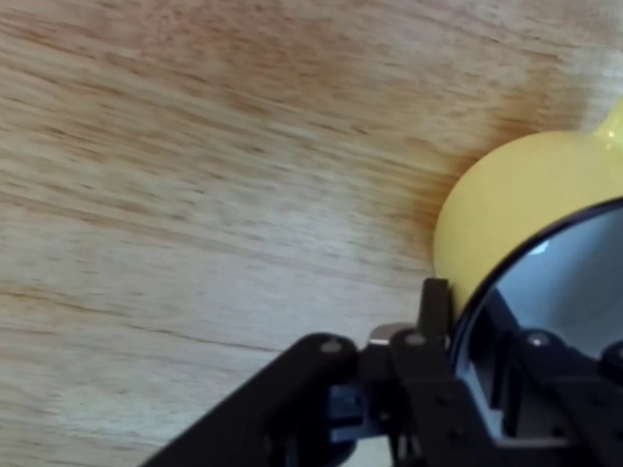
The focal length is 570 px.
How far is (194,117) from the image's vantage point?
0.638 ft

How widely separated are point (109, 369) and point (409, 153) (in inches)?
5.62

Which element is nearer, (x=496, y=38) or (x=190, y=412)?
(x=496, y=38)

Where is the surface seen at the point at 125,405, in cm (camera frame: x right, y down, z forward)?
(-7.5, 7.0, 23.4)

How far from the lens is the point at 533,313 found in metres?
0.189

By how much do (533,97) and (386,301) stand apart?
0.095 meters

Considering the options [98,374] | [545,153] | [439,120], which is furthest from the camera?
[98,374]

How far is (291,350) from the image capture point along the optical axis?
12.1 cm

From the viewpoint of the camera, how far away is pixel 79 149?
7.69 inches

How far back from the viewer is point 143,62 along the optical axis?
187mm

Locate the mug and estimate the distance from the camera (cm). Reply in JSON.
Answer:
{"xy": [529, 181], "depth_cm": 16.3}

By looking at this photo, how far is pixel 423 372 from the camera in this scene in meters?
0.111

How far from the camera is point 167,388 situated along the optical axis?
233 millimetres

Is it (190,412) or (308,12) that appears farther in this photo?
(190,412)

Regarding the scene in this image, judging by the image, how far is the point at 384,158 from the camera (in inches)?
8.05

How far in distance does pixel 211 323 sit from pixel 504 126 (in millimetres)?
134

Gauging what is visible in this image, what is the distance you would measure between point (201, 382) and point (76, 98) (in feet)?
0.383

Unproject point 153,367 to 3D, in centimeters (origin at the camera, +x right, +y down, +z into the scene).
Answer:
(-6.2, 5.3, 22.8)
